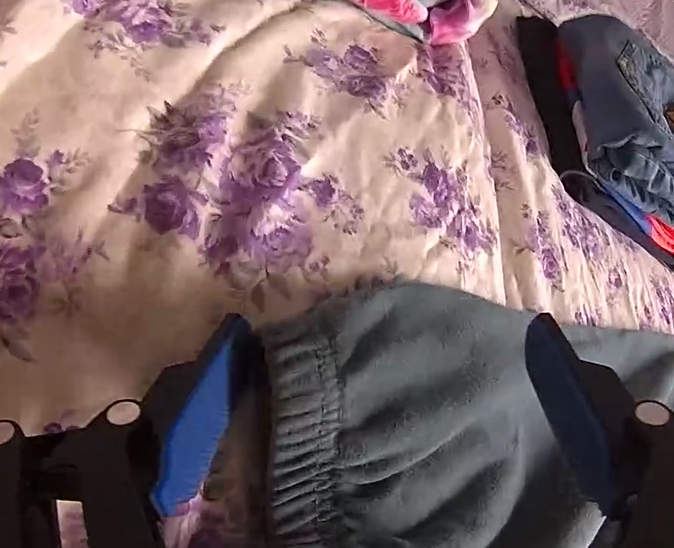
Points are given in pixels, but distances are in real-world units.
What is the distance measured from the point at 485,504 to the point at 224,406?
0.294 ft

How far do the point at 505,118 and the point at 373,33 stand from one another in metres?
0.121

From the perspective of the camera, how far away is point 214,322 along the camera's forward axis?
117 millimetres

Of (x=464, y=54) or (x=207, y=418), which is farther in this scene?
(x=464, y=54)

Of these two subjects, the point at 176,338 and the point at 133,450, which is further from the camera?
the point at 176,338

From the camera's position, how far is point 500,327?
0.534ft

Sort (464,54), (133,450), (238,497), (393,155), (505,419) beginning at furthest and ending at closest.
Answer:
(464,54) → (393,155) → (505,419) → (238,497) → (133,450)

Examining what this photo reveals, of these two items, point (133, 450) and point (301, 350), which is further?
point (301, 350)

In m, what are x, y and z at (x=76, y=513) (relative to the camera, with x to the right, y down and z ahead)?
(-0.058, 0.055, 0.080)

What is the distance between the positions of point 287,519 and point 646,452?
0.076 meters

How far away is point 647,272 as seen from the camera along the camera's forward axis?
0.352 meters

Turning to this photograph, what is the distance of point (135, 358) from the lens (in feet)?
0.338

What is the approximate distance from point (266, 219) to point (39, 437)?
9.0 centimetres

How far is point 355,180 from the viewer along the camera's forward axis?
16.4 centimetres

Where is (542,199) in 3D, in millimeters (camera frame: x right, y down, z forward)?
(133, -46, 275)

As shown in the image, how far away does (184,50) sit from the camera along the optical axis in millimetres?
144

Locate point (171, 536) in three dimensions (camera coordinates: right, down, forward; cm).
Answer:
(-3.9, 6.1, 8.9)

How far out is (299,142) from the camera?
0.513ft

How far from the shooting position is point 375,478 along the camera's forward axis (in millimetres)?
112

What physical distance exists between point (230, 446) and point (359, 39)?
0.190 meters

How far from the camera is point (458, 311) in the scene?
0.499ft

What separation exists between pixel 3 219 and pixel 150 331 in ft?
0.158

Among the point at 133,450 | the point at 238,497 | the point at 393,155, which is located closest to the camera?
the point at 133,450
